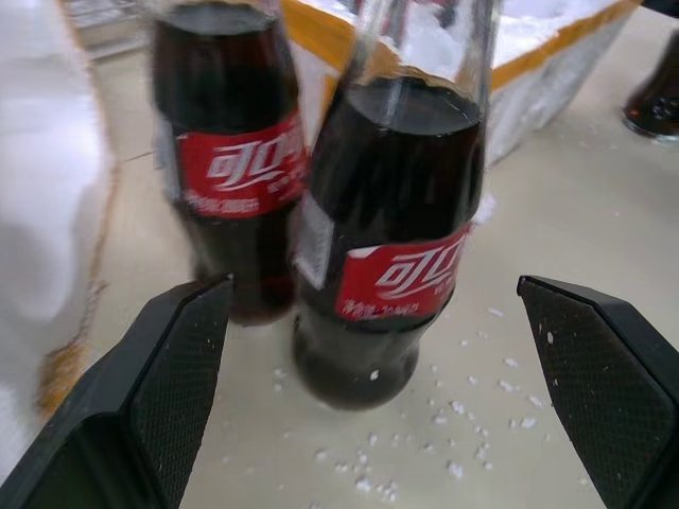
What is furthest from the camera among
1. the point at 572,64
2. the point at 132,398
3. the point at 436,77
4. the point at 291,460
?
the point at 572,64

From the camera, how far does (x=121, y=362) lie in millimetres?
63

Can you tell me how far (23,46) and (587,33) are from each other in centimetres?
31.6

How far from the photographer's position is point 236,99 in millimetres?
122

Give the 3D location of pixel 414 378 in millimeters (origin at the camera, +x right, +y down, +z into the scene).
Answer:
(35, 57, 197)

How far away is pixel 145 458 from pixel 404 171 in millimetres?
73

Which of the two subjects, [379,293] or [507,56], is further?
[507,56]

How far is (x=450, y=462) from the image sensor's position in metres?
0.17

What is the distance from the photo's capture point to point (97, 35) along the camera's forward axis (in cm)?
34.0

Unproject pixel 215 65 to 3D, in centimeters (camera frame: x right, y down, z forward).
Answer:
(-3.5, -5.4, 11.7)

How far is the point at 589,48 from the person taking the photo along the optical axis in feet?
0.95

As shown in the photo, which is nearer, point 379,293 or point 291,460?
point 379,293

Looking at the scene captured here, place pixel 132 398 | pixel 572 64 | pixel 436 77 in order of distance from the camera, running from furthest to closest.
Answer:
1. pixel 572 64
2. pixel 436 77
3. pixel 132 398

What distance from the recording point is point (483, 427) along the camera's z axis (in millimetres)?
185

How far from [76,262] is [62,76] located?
0.09m

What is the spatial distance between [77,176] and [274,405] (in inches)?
6.53

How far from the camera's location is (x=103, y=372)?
6.1cm

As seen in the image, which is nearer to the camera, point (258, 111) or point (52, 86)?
point (258, 111)

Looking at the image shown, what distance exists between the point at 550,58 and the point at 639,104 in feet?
0.56

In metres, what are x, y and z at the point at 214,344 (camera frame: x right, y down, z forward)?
(-0.026, 0.019, 0.089)

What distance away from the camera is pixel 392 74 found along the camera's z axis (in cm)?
10.1

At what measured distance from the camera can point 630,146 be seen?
0.35 meters

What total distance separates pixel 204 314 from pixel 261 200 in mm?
69
